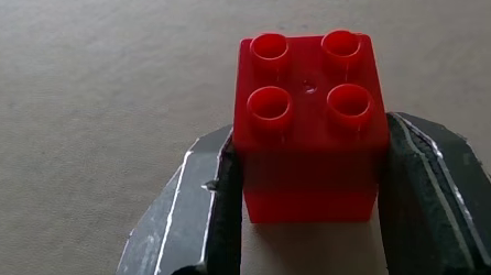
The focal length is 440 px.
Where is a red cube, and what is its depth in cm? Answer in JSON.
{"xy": [309, 119], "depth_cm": 8.5}
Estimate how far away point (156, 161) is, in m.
0.115
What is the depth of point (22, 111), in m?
0.131
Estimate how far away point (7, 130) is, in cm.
12.6
